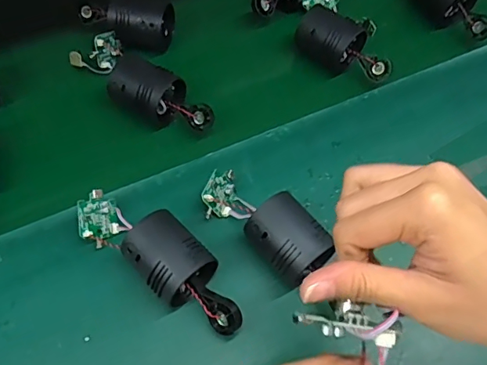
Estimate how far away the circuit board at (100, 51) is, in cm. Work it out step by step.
Edge pixels: (72, 66), (116, 37)
Physical span: about 6.2 cm
Span in pixels = sqrt((116 - 72)^2 + (66 - 37)^2) = 53 px
Focal length: about 470 px
Distance = focal length * physical span / span in pixels = 470 * 6.2 / 53 = 55.0 cm
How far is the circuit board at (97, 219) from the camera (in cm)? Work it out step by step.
Edge pixels: (91, 190), (123, 231)
Physical span: about 4.8 cm
Span in pixels = sqrt((123 - 91)^2 + (231 - 190)^2) = 52 px
Distance = focal length * physical span / span in pixels = 470 * 4.8 / 52 = 43.4 cm
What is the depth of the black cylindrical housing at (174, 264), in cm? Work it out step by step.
Edge pixels: (134, 225), (238, 330)
Physical span: about 12.4 cm
Span in pixels = sqrt((238 - 134)^2 + (330 - 225)^2) = 148 px
Distance = focal length * physical span / span in pixels = 470 * 12.4 / 148 = 39.4 cm
